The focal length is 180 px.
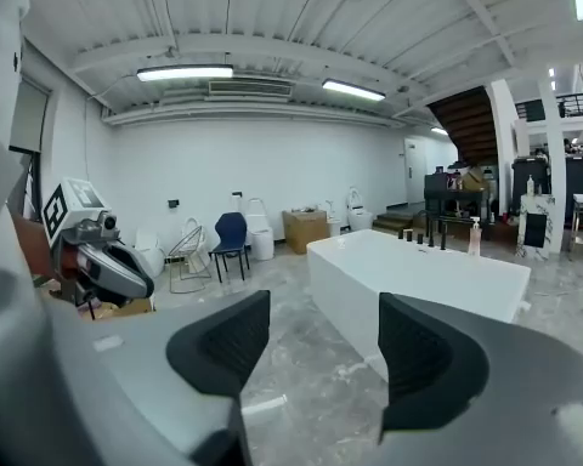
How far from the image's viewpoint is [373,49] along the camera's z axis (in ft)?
5.07

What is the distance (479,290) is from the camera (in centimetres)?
65.0

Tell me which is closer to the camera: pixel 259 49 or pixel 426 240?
pixel 259 49

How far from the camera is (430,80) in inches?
79.14

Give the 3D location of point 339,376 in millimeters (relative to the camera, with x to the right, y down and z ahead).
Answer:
(250, 876, 960)

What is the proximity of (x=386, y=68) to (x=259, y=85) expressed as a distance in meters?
2.05

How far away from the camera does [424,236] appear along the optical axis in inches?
113.96

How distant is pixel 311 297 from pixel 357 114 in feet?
11.83

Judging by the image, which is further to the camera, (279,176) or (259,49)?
(279,176)

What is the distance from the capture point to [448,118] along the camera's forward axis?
2.67 meters

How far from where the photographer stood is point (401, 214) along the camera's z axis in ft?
12.89

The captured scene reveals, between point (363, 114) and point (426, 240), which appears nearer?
point (426, 240)

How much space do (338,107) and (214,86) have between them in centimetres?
270.4

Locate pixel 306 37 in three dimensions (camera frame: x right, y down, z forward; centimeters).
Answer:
(6.9, -228.2, 144.6)

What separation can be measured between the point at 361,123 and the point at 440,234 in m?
3.05

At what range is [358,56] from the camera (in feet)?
5.73

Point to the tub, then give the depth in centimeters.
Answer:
[423, 273], 90.2 centimeters

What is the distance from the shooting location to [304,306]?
1.72 meters
